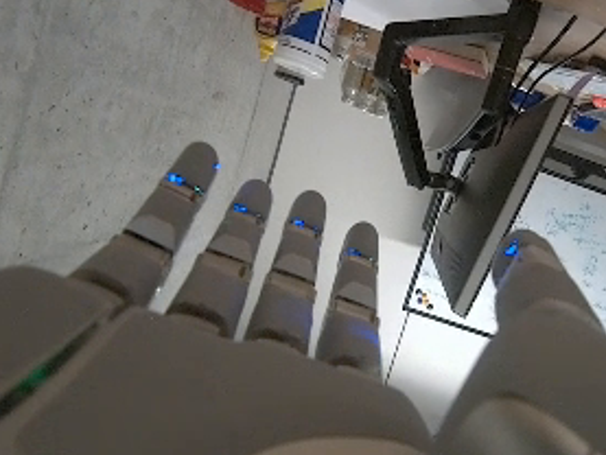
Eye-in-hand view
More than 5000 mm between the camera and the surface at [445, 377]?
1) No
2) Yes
1

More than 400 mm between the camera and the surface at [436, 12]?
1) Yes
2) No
1

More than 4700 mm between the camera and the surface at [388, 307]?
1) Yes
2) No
2

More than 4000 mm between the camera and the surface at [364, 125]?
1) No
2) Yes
1

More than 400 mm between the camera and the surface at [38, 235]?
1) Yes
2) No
1

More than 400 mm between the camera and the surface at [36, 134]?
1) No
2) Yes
2

